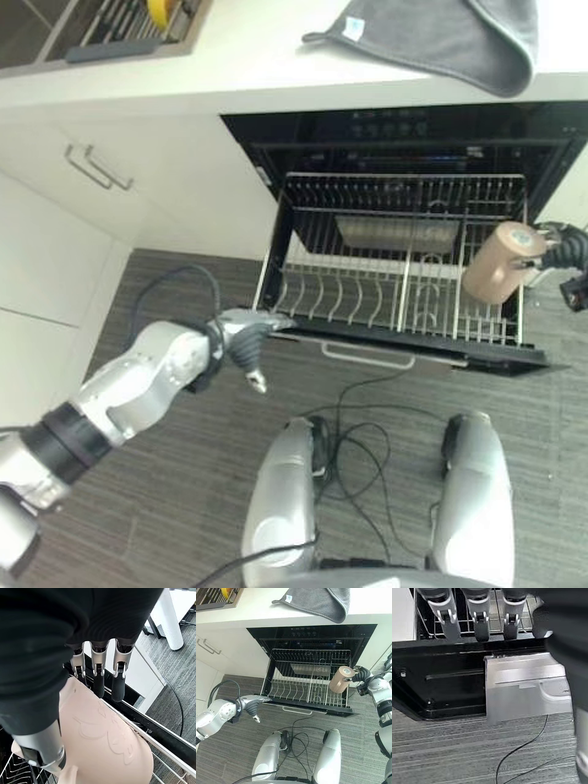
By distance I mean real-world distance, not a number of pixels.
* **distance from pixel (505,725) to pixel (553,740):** 19.5 cm.
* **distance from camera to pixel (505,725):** 76.4 cm.
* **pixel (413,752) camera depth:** 73.7 cm.
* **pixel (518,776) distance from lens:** 69.7 cm.
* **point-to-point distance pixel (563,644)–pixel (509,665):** 14.6 cm.
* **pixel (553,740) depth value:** 73.8 cm.
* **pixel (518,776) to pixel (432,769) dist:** 29.9 cm.
